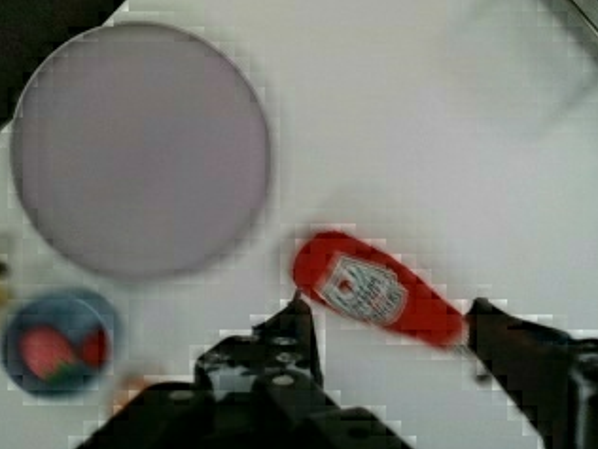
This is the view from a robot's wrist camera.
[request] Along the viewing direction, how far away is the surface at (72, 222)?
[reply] 56.0 centimetres
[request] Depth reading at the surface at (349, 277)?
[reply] 56.5 centimetres
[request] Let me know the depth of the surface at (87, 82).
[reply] 55.5 centimetres
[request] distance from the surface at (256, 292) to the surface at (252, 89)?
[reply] 20.2 centimetres
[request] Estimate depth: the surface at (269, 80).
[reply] 58.5 centimetres
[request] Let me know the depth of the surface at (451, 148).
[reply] 60.0 centimetres
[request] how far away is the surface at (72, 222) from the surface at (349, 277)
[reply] 27.2 centimetres
